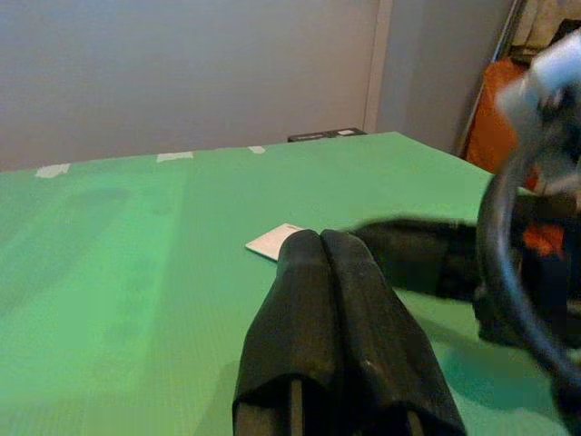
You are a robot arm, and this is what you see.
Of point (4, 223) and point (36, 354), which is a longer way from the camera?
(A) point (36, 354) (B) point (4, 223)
(B) point (4, 223)
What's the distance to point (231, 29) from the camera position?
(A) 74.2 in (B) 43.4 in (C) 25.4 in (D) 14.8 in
(C) 25.4 in
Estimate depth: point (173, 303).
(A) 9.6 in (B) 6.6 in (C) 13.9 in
(A) 9.6 in
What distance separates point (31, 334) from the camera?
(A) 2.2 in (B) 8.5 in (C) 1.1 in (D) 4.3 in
(B) 8.5 in
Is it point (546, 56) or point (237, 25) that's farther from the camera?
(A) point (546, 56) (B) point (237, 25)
(B) point (237, 25)
